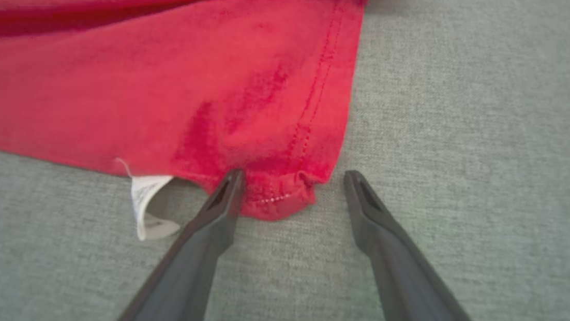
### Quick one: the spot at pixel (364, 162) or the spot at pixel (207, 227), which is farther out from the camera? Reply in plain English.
The spot at pixel (364, 162) is further.

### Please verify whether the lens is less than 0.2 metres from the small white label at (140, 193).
Yes

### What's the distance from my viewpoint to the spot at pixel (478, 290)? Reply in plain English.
Approximately 0.084 metres.

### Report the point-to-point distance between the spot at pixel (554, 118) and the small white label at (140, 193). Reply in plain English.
Just about 0.180 metres.

